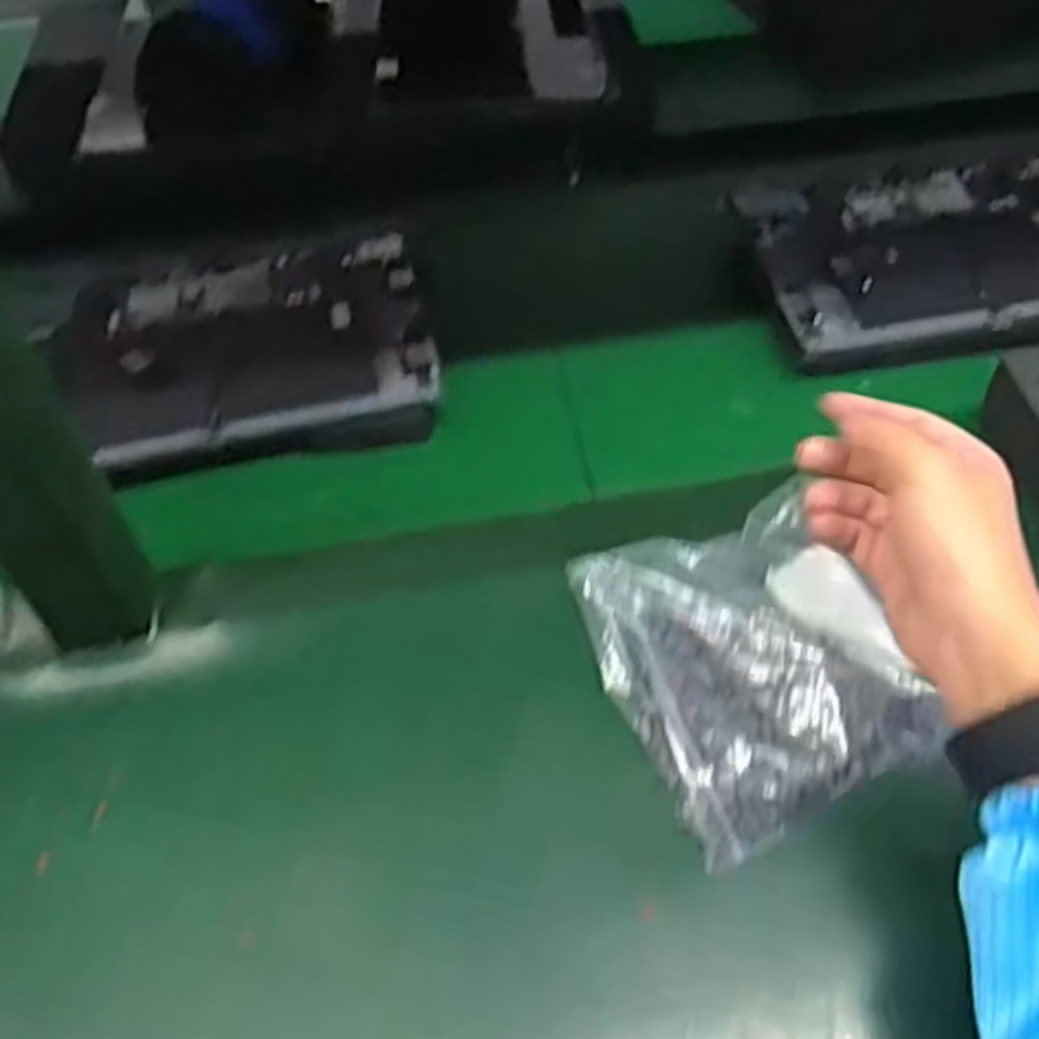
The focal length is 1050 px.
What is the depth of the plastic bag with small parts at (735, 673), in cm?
49.1
